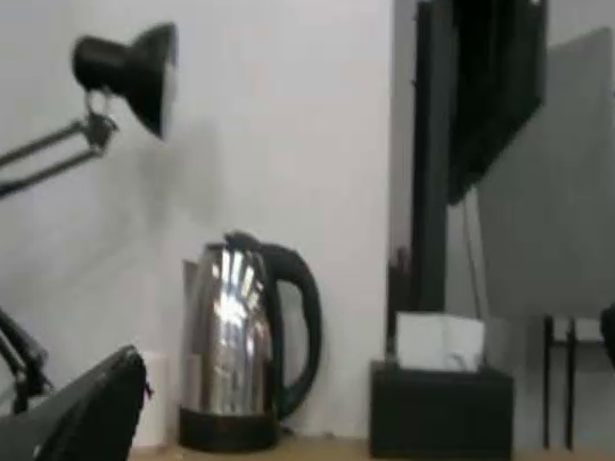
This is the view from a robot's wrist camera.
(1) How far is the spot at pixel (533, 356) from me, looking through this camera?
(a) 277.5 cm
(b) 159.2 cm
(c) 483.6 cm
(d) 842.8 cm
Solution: a
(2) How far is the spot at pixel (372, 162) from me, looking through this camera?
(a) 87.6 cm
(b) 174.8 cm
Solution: a
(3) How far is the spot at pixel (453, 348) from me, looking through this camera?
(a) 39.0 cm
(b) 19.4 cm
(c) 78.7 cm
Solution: c
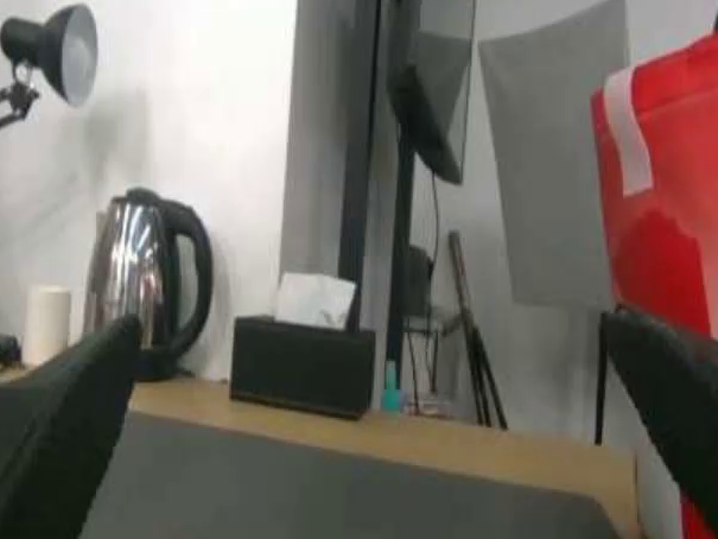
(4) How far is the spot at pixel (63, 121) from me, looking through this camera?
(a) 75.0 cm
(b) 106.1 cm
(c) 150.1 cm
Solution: b
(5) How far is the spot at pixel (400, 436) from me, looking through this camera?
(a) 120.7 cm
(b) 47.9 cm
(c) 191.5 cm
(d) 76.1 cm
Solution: d
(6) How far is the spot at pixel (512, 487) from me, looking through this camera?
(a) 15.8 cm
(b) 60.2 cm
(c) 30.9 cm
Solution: b
